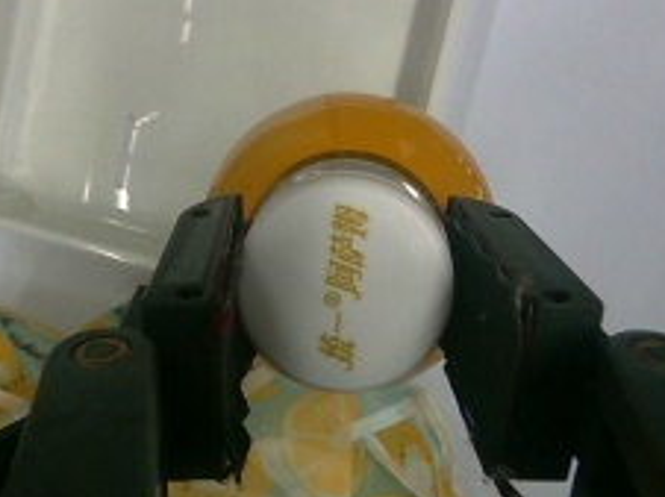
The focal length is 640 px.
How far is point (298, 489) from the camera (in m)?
0.24
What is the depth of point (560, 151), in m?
0.28
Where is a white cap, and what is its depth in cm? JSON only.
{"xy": [348, 272], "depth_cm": 9.2}
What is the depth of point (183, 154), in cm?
30.1
